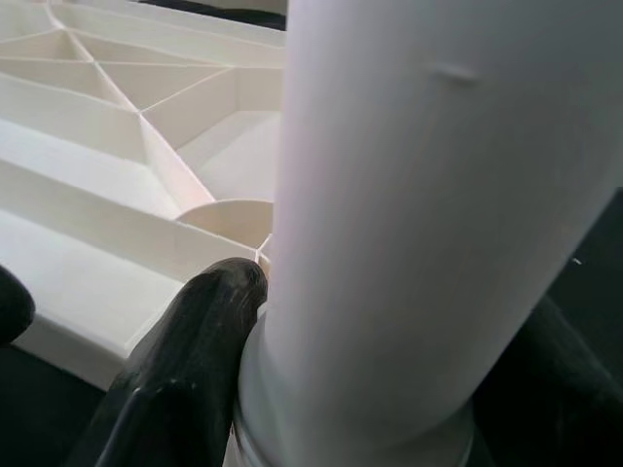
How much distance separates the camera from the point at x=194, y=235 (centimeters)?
13

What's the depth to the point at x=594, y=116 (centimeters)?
4

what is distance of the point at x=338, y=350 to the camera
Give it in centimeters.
5

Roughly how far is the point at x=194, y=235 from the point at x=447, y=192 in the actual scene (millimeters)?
105

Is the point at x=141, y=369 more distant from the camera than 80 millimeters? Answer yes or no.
No

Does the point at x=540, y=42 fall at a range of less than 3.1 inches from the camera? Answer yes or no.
Yes

